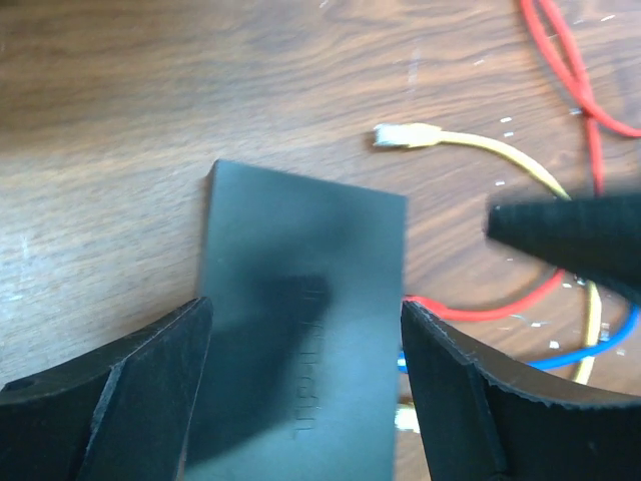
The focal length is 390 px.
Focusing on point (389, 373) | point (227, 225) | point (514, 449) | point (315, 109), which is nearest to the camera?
point (514, 449)

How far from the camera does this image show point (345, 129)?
0.223m

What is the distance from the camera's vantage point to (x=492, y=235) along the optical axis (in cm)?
7.9

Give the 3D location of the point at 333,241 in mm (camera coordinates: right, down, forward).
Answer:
(3, -1, 186)

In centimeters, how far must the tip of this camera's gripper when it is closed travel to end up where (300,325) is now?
3.0

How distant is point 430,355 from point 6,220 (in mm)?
169

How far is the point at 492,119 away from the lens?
271 mm

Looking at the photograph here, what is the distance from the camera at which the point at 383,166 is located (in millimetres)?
231

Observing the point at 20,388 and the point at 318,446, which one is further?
the point at 318,446

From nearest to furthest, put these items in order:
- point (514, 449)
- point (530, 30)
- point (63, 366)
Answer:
point (514, 449)
point (63, 366)
point (530, 30)

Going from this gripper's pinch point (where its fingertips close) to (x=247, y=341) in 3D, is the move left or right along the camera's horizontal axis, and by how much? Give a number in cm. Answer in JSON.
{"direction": "left", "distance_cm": 2.5}

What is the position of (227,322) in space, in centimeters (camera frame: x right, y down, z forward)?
(-4.1, 3.3, 16.2)

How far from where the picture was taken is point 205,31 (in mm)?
195

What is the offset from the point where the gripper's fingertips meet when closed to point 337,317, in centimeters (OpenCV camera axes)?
(1.3, 1.0, 3.5)

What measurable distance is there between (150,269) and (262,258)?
2.04 inches

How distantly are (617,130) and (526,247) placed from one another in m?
0.341

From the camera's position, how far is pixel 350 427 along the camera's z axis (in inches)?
7.08

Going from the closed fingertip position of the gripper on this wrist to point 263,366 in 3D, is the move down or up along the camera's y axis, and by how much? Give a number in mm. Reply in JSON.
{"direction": "down", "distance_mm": 28}

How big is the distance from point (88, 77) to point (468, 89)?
0.225 metres

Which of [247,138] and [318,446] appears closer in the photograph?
[318,446]

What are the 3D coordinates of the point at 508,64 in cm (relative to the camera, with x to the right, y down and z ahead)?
(13.3, -13.1, 28.4)

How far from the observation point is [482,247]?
256 millimetres

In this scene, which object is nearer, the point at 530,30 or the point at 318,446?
the point at 318,446

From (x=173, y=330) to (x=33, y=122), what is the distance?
4.76 inches

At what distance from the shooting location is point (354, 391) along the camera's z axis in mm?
182

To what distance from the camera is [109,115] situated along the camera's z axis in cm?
17.4

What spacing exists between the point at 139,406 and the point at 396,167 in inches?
7.37
